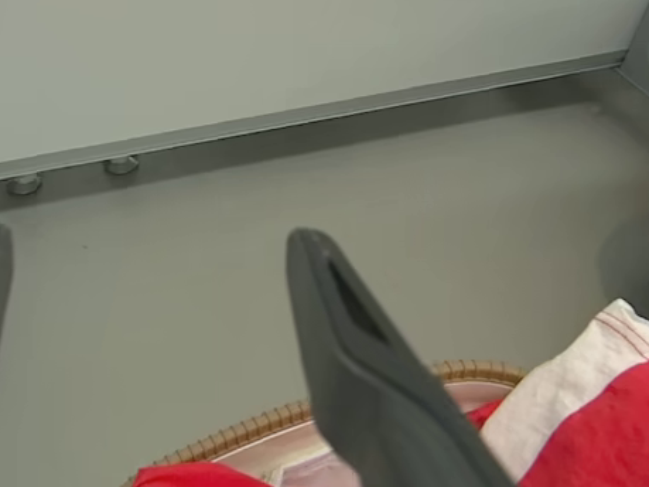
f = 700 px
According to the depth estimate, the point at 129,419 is 52.9 cm from the camera.
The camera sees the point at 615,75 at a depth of 92.3 cm.
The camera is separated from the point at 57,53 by 53.7 cm.
